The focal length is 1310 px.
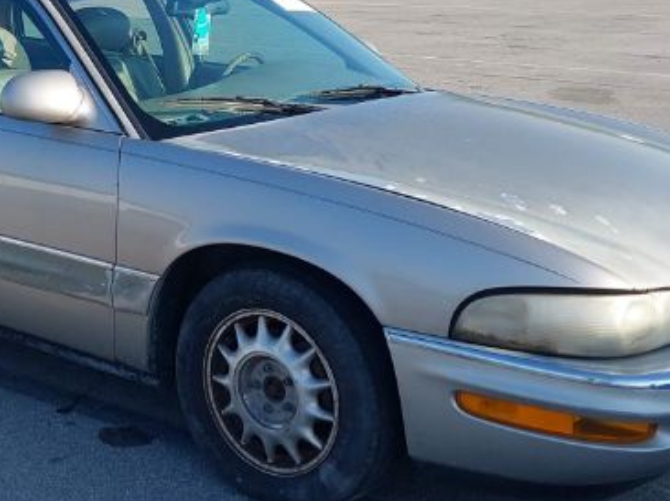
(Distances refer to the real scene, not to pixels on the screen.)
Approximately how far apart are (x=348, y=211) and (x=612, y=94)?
884 cm

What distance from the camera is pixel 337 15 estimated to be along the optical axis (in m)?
19.3

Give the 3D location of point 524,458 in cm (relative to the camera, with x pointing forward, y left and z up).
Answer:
(332, -45, -50)

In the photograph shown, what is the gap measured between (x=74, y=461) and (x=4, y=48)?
142 cm

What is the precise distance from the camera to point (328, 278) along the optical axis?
139 inches

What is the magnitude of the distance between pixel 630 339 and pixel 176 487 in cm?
134

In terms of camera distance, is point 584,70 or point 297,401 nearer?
point 297,401

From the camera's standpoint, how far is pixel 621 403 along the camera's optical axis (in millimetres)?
3224

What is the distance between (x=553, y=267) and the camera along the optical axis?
3.28m

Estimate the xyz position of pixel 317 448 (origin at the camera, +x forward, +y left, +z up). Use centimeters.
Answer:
(360, 5, -53)

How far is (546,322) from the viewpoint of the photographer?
327cm

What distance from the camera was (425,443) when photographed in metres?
3.42

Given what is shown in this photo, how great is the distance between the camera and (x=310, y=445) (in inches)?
142

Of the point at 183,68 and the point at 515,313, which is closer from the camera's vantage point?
the point at 515,313

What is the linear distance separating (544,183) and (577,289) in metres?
0.53

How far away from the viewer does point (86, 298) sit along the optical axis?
3.92 meters

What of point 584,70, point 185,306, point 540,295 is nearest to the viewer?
point 540,295

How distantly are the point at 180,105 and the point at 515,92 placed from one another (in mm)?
8046

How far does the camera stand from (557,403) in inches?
127

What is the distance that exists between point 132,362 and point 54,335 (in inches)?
12.5

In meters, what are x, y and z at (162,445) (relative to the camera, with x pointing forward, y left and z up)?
(4.09, 0.54, -0.60)

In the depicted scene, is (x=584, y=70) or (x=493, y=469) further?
(x=584, y=70)

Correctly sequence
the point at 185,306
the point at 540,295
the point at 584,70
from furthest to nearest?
1. the point at 584,70
2. the point at 185,306
3. the point at 540,295
